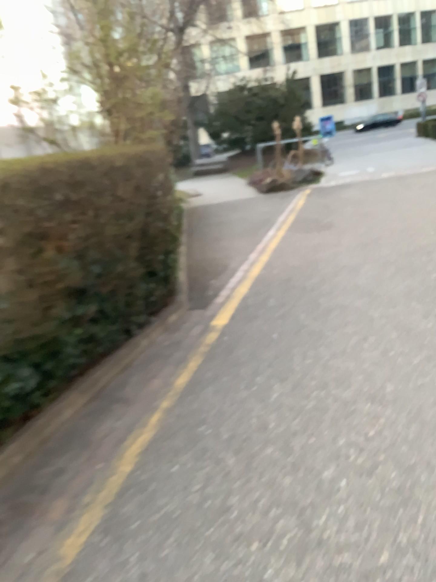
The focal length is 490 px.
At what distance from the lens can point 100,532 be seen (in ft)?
6.47

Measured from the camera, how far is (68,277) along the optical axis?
310 centimetres

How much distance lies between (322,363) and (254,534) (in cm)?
145

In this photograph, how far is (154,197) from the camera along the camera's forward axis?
4.14 m

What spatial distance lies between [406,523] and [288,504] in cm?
44

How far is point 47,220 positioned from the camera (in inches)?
108

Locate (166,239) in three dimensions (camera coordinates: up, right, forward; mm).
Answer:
(415, -464, 4441)

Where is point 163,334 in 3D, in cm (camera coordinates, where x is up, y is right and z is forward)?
(-41, -45, 408)

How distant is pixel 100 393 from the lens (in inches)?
125

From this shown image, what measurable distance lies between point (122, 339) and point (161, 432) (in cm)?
128

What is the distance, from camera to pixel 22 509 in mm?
2191

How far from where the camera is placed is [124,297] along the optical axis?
374 cm

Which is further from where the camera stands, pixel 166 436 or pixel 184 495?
pixel 166 436

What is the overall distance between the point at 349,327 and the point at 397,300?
1.95ft

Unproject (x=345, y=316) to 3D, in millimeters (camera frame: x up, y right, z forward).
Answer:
(-243, 994, 3799)

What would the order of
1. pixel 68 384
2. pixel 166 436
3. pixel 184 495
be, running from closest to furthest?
pixel 184 495, pixel 166 436, pixel 68 384

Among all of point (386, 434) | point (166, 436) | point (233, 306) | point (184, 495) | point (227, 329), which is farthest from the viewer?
point (233, 306)

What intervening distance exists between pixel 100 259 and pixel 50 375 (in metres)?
0.87

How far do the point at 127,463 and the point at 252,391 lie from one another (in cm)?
86

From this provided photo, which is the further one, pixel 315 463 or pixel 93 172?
pixel 93 172

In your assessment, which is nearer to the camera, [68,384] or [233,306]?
[68,384]

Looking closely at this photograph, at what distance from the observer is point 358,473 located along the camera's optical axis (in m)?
2.05

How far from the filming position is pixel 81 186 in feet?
9.98
